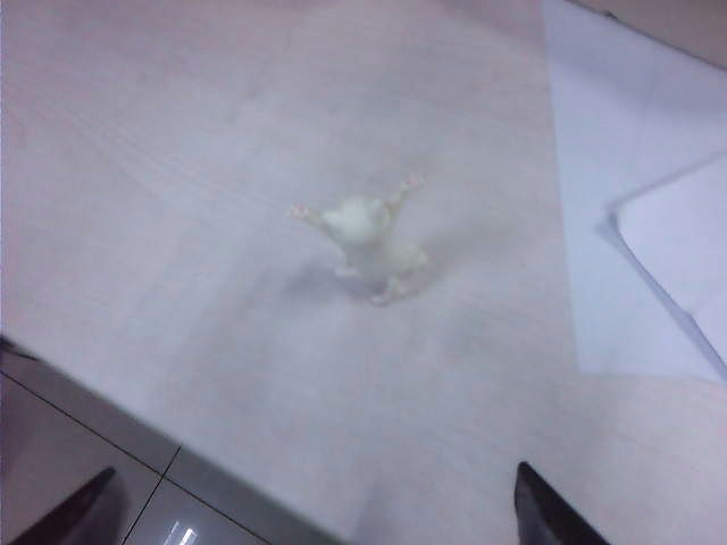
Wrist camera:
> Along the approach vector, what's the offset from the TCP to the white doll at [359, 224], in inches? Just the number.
3.2
